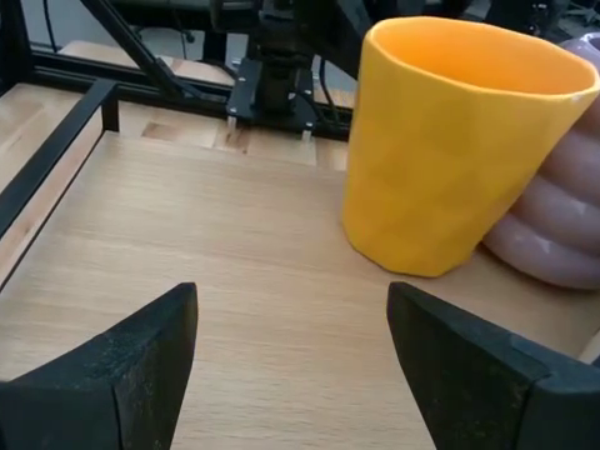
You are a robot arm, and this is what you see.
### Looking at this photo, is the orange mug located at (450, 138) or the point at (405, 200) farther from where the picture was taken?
the point at (405, 200)

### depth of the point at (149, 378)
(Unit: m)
0.068 m

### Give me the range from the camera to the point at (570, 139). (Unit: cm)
18.9 cm

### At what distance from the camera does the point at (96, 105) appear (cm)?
20.5 cm

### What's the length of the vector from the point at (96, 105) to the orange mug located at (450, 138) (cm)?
17.4 cm

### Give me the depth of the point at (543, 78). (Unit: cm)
19.1 cm

